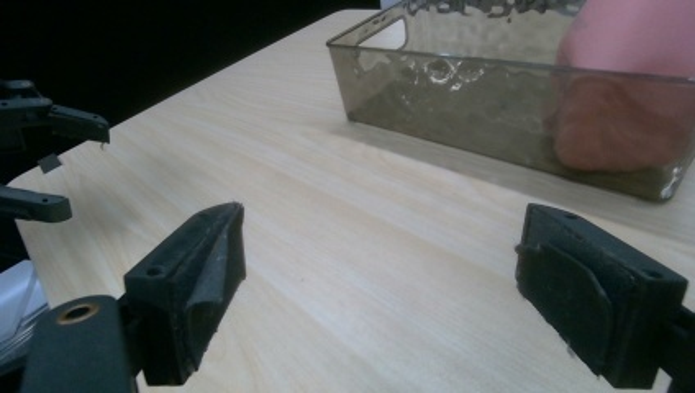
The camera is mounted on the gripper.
### For my depth test, please say which of the pink bottle @ x=623, y=123 and the bin @ x=459, y=90 is the farther object.
the bin

### For my depth test, please say which of the point at x=672, y=87 and the point at x=202, y=282 is the farther object.
the point at x=672, y=87

### For my depth test, please say which of the point at x=579, y=369 and the point at x=584, y=61 is the farther object.
the point at x=584, y=61

### For my depth test, please say which of the point at x=159, y=171 and the point at x=536, y=364 is the farther object.
the point at x=159, y=171

### Tell me the distance from the viewpoint to the point at x=156, y=20.
834 mm

### how far is it the bin @ x=459, y=90 to the pink bottle @ x=623, y=123
96 mm

